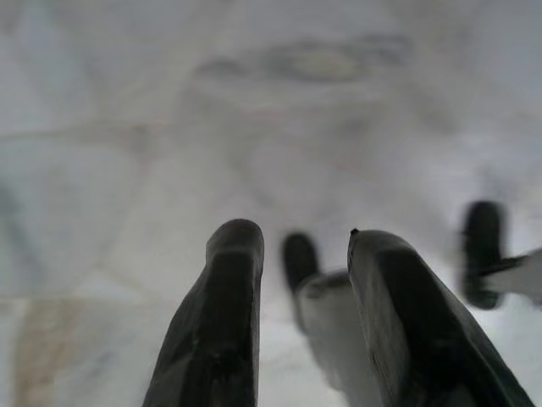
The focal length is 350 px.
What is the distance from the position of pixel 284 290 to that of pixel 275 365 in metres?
0.14

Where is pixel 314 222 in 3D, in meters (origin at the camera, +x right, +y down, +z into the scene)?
(0.074, 0.036, 0.627)

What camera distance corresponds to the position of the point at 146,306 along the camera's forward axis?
0.64m

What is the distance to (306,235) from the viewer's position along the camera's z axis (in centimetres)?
62.8

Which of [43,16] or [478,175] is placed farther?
[43,16]

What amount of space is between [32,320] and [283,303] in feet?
1.58

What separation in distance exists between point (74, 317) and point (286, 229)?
1.439 ft

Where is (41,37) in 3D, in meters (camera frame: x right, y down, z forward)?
(-0.547, -0.389, 0.809)

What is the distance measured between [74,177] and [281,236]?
1.605ft

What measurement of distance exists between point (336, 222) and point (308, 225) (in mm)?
51

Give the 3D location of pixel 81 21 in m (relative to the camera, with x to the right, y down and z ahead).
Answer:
(-0.450, -0.423, 0.802)

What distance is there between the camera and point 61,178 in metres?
0.77

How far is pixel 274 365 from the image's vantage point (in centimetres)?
63.9

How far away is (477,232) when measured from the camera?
0.61 meters

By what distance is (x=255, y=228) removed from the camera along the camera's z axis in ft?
0.32

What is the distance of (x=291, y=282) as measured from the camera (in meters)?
0.63

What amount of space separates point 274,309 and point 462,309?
59.4 centimetres

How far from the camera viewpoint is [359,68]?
0.64 m

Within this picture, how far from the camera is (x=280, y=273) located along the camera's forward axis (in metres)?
0.63
